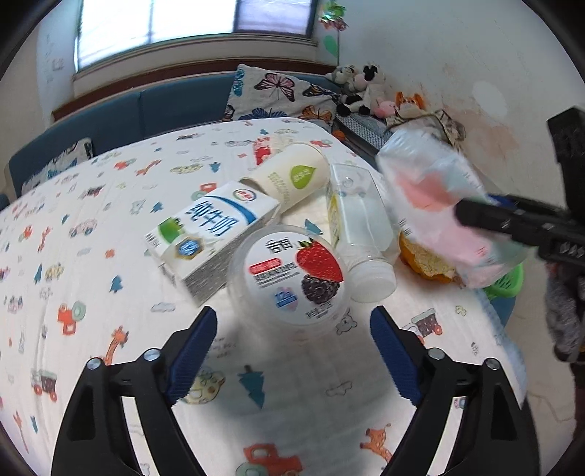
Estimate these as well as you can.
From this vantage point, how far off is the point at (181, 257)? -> 14 centimetres
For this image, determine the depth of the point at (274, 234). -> 17 centimetres
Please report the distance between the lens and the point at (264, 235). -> 16 centimetres
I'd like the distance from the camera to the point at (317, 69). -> 121 centimetres
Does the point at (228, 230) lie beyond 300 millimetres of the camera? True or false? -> False
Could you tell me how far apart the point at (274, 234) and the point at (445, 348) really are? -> 19 centimetres
